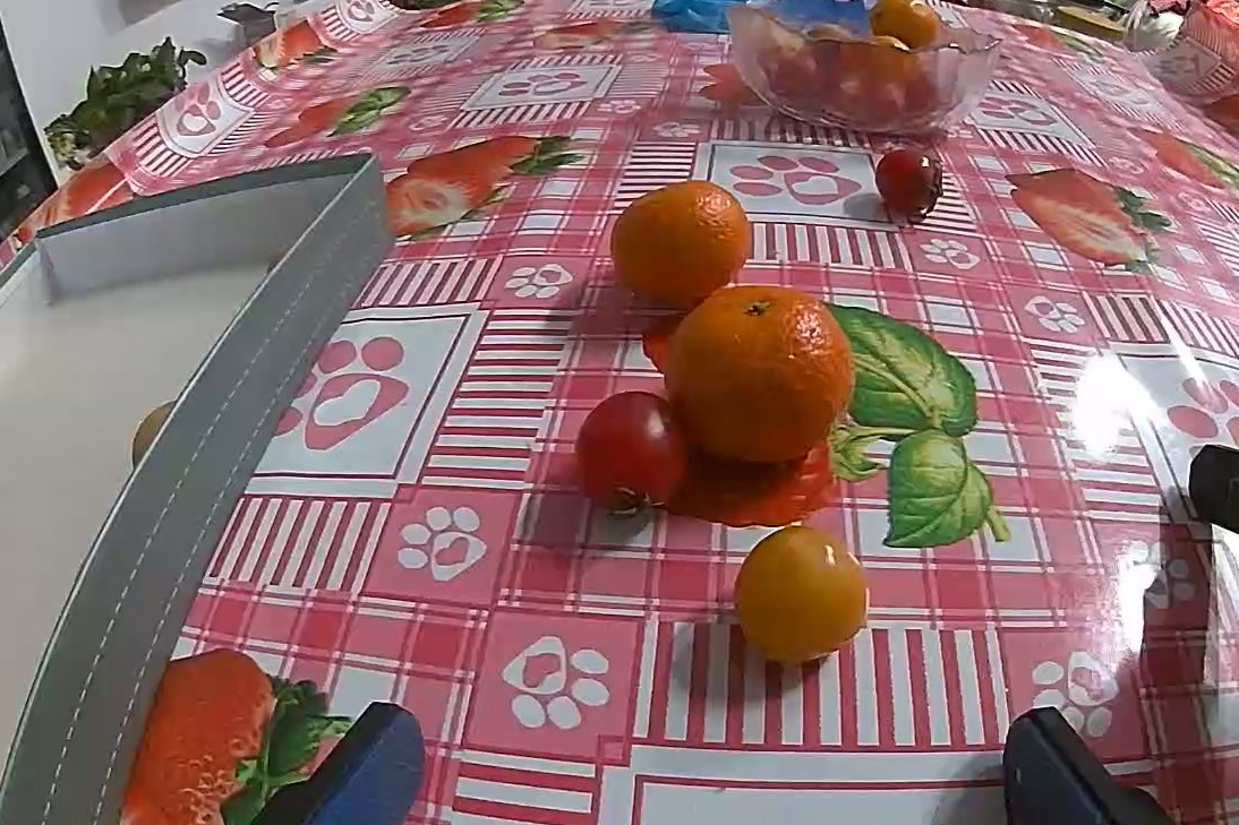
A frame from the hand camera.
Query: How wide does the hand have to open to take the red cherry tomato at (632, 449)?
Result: 0.8 in.
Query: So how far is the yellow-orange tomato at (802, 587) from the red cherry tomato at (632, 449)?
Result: 1.7 in.
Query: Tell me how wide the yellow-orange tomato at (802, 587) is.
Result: 0.9 in.
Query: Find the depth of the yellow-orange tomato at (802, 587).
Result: 4.5 in.
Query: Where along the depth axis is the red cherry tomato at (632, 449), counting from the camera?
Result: 5.2 in.
